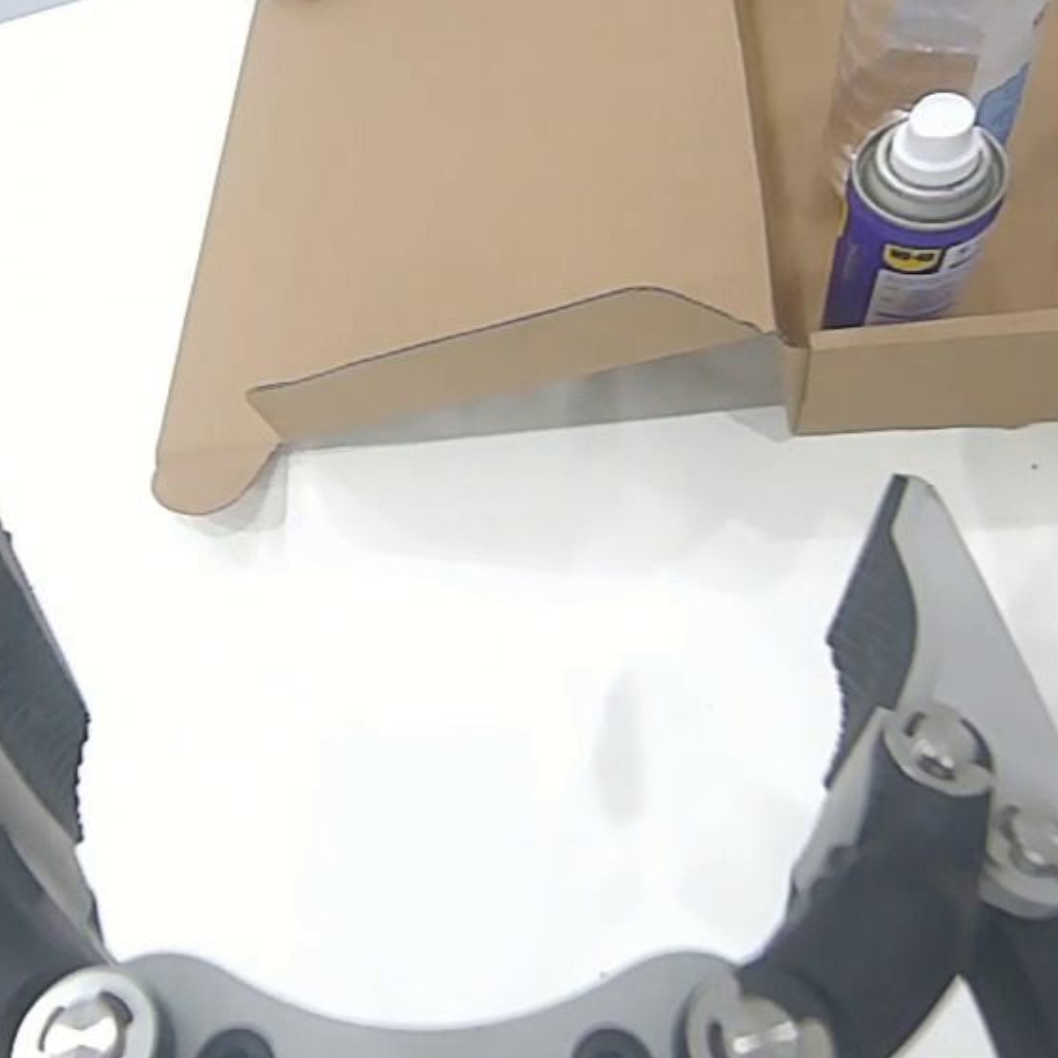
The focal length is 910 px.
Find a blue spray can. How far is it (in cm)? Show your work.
Pixel: (924, 188)
Edge pixels: (846, 202), (987, 229)
Apparent size = √((987 - 846)² + (229 - 202)²) = 144 px
Physical size ≈ 4.0 cm
Distance = focal length × physical size / apparent size = 910 × 4.0 / 144 = 25.3 cm
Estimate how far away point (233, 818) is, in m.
0.336
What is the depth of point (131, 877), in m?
0.336
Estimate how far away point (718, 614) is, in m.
0.321
